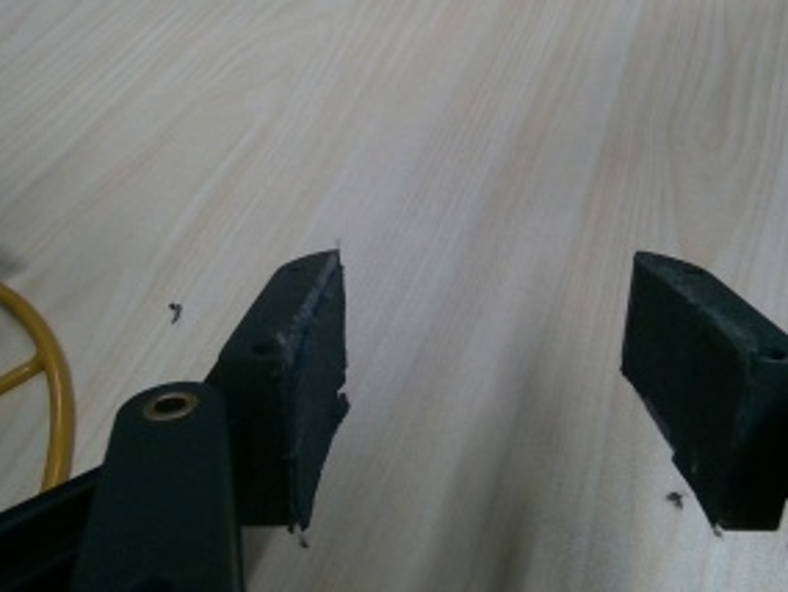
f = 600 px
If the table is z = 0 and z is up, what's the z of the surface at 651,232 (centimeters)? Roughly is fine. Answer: 0 cm.
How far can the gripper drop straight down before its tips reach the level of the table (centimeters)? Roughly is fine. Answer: 5 cm.
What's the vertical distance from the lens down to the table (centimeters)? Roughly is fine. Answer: 15 cm.
